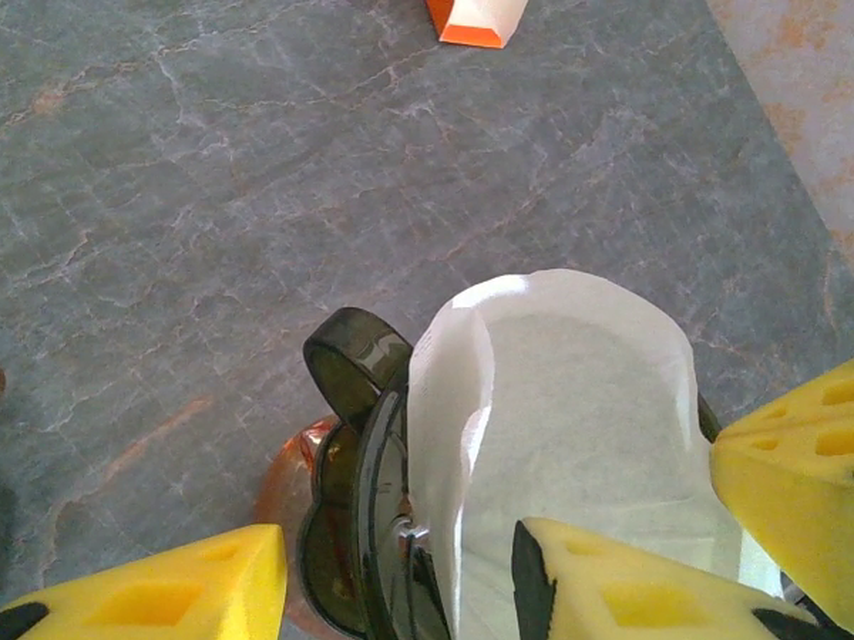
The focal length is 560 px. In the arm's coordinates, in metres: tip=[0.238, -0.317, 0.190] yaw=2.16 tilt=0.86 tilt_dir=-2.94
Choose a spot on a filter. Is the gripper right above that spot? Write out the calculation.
Filter: pixel (570, 397)
Going straight down, the gripper lands at: (372, 548)
Error right in the image: about 0.058 m
Error up in the image: about 0.037 m
Image right, in the arm's axes = (cos(yaw), sin(yaw)) = (cos(2.16), sin(2.16)) = (-0.556, 0.831)
Image up, in the arm's axes = (-sin(yaw), cos(yaw)) = (-0.831, -0.556)
Move = error right * image right + error up * image up = 0.058 * (-0.556, 0.831) + 0.037 * (-0.831, -0.556) = (-0.063, 0.028) m
New position = tip + move = (0.238, -0.317) + (-0.063, 0.028) = (0.175, -0.289) m
Distance to move = sqrt((-0.063)^2 + 0.028^2) = 0.069 m
Lined up (within 0.02 m)? 0.069 >= 0.02, so no
